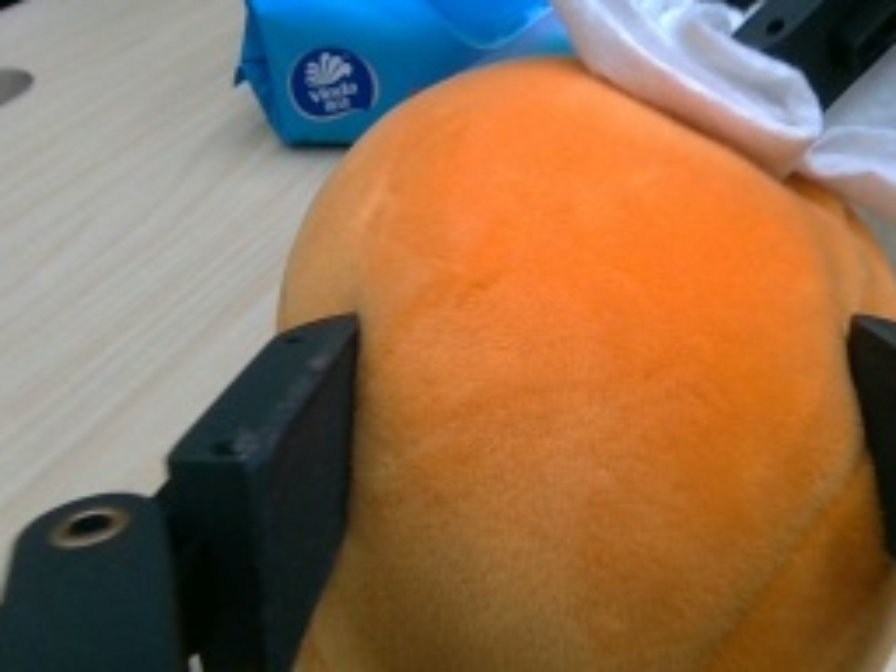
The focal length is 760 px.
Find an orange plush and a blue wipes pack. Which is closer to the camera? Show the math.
Orange plush: at (614, 572), depth ≈ 7.7 cm
Blue wipes pack: at (390, 8), depth ≈ 27.8 cm
Comparison: 7.7 < 27.8
Closer: orange plush
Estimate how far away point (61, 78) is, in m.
0.38
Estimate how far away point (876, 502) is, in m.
0.09
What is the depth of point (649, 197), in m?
0.09
